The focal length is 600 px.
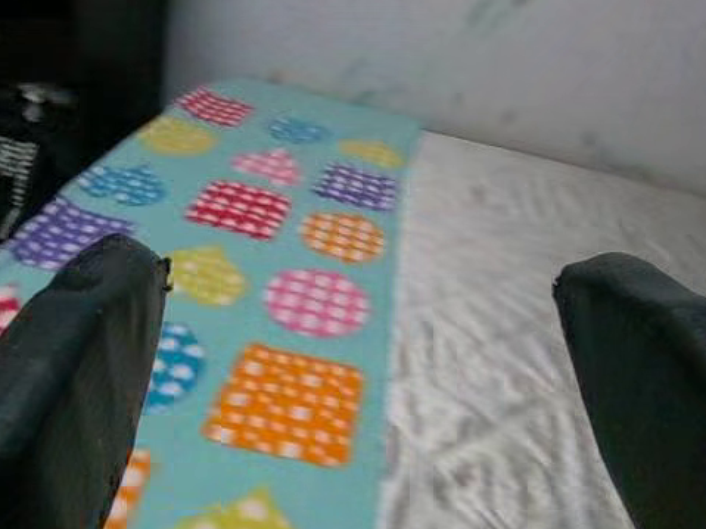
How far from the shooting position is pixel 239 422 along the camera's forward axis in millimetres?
553

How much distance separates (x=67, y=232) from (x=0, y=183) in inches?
17.24

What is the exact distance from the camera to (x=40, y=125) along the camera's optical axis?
106.9 cm

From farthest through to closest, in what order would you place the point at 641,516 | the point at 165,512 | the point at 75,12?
the point at 75,12, the point at 165,512, the point at 641,516

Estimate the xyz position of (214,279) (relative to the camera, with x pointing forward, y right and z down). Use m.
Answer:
(0.723, -0.169, 0.018)

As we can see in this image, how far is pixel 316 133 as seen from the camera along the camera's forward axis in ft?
3.800

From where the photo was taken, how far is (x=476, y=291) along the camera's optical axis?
2.708ft

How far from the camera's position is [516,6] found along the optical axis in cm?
123.1

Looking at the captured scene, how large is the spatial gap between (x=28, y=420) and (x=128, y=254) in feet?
0.117

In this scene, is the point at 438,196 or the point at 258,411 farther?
the point at 438,196

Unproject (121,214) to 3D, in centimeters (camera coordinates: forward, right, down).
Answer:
(79.0, -31.2, -6.7)

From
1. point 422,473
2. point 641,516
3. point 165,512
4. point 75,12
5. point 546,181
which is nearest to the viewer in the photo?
point 641,516

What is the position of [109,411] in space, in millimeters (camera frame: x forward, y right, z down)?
(76, -31, 19)

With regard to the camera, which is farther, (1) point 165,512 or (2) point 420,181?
(2) point 420,181

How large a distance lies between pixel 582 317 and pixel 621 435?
0.019 m

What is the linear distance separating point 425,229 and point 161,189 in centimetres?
40.5

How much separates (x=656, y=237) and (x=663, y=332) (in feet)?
3.734

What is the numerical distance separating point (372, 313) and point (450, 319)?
0.101m

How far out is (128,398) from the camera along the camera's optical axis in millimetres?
85

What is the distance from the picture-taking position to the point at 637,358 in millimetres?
82

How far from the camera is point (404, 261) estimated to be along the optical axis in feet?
2.798

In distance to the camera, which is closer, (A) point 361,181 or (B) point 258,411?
(B) point 258,411

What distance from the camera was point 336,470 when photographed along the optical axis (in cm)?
53.1
